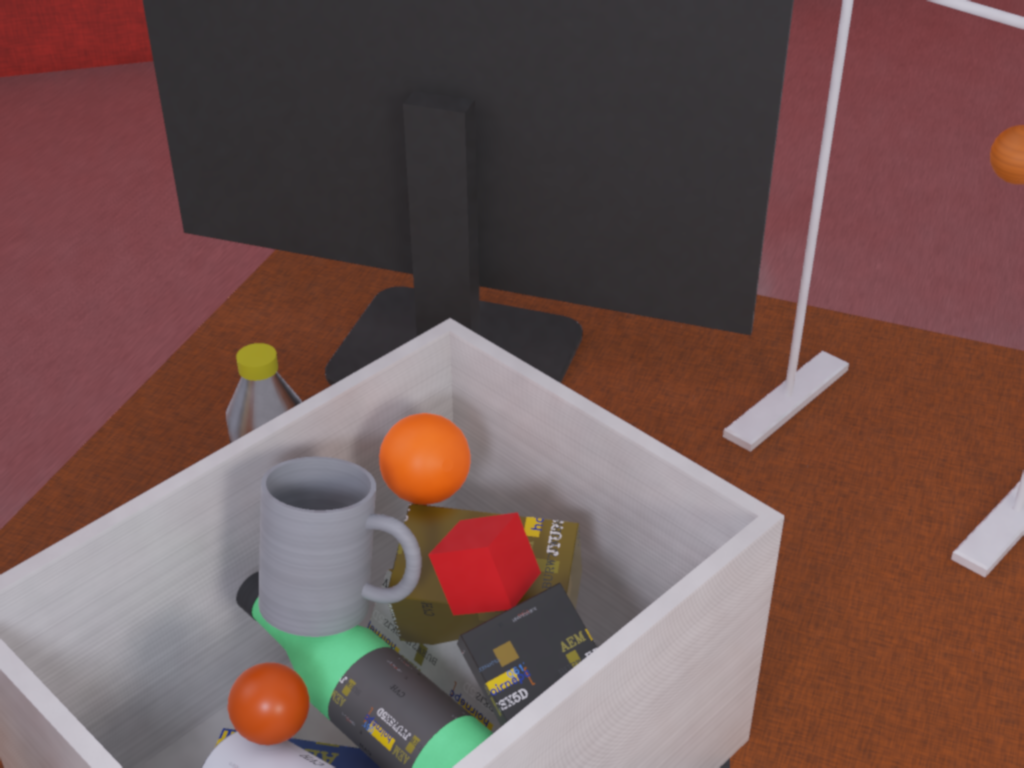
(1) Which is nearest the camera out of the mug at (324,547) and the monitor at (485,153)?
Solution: The mug
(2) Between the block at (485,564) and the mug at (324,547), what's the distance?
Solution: Roughly 0.099 m
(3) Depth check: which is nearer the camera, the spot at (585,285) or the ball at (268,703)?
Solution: The ball at (268,703)
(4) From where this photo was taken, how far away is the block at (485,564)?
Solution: Roughly 0.848 m
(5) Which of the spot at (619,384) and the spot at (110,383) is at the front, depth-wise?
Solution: The spot at (619,384)
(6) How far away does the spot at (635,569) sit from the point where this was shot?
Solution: Roughly 0.973 m
